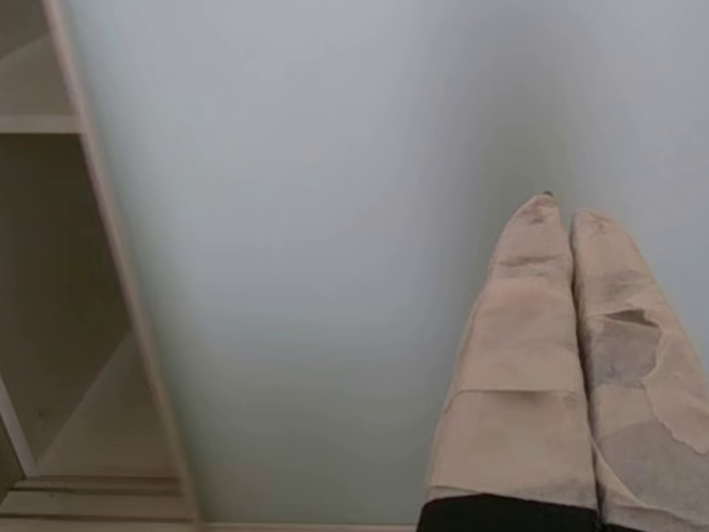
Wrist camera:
[request] The door near <559, 8>: less than 80 cm from camera?
(A) Yes (B) No
[reply] A
[request] Distance, the door near <559, 8> to the point at <591, 14>?
[reply] 2.5 cm
[request] what is distance of the point at <200, 451> to the camera
(A) 173.6 cm (B) 346.1 cm (C) 87.0 cm (D) 43.6 cm
[reply] C
[request] Distance of the point at <19, 363> from the lens?
(A) 40.2 cm (B) 62.1 cm (C) 26.1 cm (D) 95.8 cm
[reply] D
[request] Report the depth value at the point at <315, 340>.
(A) 77.1 cm (B) 39.6 cm
[reply] A
[request] Is the point at <280, 47> more distant from the camera than 31 cm?
(A) No (B) Yes
[reply] B
